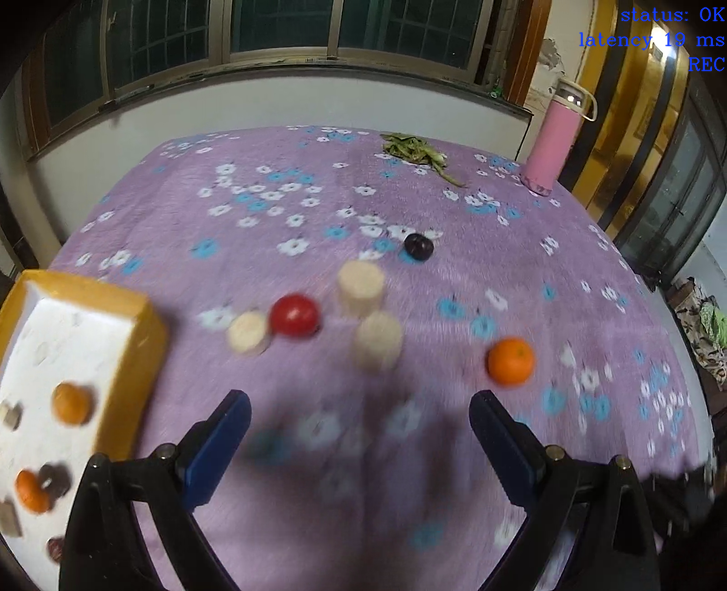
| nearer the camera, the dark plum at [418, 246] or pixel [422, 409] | Pixel [422, 409] |
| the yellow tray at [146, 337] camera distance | 137 mm |
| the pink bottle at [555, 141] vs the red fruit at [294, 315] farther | The pink bottle |
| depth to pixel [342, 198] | 292 mm |
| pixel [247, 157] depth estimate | 329 mm |
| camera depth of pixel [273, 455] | 136 mm |
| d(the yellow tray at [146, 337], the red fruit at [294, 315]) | 99 mm |
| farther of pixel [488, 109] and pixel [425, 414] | Pixel [488, 109] |
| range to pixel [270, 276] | 213 mm |
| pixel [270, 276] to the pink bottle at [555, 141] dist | 503 mm |
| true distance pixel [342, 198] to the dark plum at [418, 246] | 115 mm |
